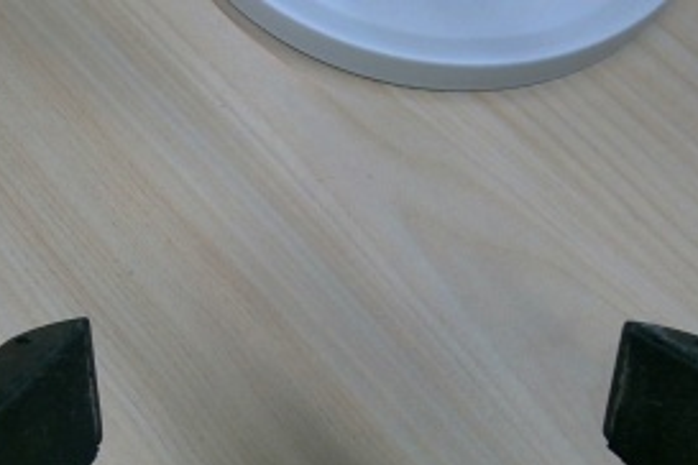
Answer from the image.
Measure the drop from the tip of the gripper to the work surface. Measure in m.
0.052

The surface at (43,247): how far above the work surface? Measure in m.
0.000

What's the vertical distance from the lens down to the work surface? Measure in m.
0.161

